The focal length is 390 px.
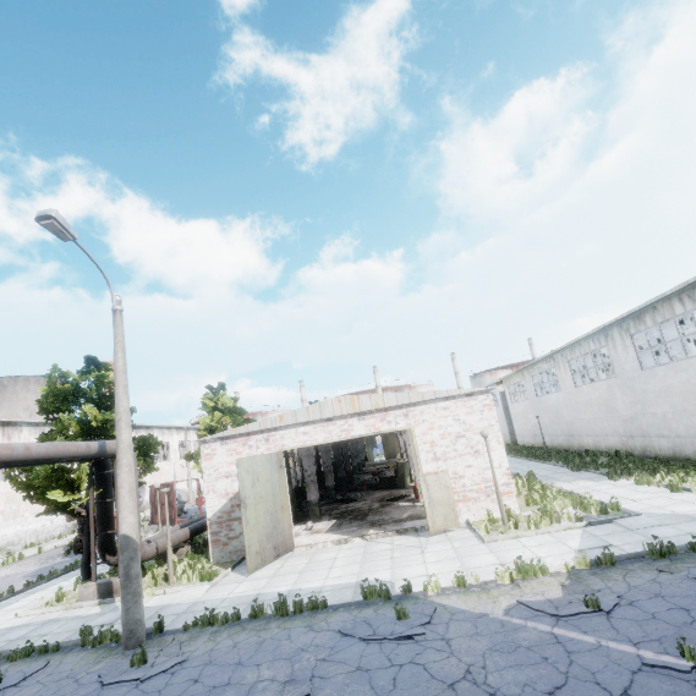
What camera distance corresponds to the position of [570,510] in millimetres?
13281

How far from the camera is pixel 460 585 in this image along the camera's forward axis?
9209 millimetres

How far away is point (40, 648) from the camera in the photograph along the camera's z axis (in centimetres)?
986

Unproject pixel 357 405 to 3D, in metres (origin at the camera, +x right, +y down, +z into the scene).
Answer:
(0.44, 2.49, 16.34)

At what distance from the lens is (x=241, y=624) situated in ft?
30.9

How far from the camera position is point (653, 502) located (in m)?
13.3

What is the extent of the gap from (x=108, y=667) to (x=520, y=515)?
1342 centimetres

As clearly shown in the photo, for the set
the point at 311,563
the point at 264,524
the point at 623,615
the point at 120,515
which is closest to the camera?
the point at 623,615

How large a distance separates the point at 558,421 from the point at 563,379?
440 cm

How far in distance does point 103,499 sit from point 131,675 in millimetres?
8577

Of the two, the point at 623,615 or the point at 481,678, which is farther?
the point at 623,615

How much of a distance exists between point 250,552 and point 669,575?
1182cm

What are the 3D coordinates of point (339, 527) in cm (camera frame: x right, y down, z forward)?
(-37, 840, 1785)

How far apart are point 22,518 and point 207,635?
1241 inches

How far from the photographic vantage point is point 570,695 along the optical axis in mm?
5112

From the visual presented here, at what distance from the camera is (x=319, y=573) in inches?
481

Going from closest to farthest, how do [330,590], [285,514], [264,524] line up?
[330,590] < [264,524] < [285,514]

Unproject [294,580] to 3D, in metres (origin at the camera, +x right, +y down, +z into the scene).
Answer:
(-1.65, 7.27, 11.97)

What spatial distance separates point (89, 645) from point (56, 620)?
3.67m

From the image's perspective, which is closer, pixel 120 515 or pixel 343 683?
pixel 343 683

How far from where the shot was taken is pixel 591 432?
27450mm

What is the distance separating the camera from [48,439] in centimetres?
1492

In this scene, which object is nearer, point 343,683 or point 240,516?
point 343,683
